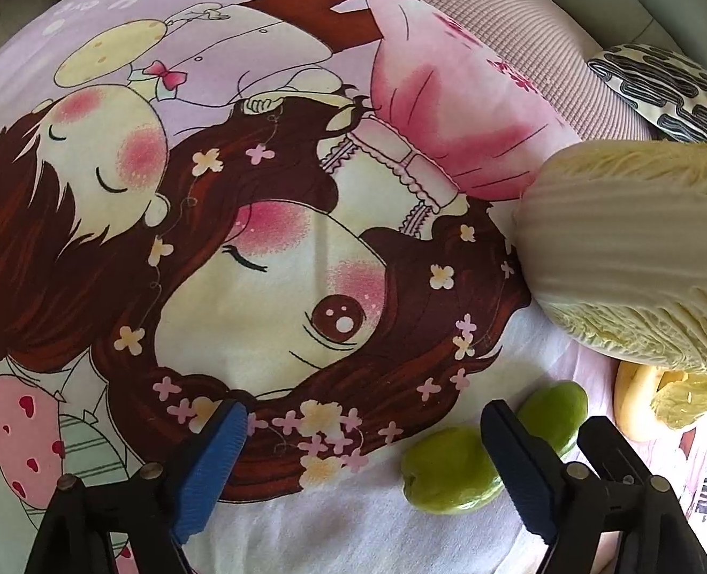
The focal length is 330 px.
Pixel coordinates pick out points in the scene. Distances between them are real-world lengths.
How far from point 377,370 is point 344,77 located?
0.490 ft

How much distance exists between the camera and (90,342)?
0.326 feet

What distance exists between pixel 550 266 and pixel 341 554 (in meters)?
0.159

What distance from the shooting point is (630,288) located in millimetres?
92

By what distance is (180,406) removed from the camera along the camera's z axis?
106mm

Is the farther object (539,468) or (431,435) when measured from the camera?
(431,435)

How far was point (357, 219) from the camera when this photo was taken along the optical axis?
138 millimetres

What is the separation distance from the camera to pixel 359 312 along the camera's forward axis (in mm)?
131

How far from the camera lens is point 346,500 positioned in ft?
0.378

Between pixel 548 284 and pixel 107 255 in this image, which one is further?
pixel 548 284

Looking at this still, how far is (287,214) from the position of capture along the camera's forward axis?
129mm

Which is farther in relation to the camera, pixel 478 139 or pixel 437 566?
pixel 478 139

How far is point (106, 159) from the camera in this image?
0.105 m

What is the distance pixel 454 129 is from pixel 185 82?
5.90 inches

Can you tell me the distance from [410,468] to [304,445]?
4.3 cm

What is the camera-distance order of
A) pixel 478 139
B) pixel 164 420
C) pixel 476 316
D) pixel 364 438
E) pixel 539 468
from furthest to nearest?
pixel 478 139 > pixel 476 316 > pixel 364 438 > pixel 164 420 > pixel 539 468

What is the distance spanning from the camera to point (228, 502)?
0.332 feet

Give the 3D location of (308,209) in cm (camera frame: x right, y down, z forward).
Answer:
(-1.8, -3.2, 13.2)

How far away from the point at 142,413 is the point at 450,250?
15.2cm

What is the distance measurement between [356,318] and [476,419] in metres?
0.076

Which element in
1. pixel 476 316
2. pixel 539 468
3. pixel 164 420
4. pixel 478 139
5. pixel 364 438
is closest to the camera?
pixel 539 468

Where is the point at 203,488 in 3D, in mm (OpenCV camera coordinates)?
(-42, 54, 70)

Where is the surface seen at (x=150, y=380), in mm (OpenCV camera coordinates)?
(-78, 34, 105)
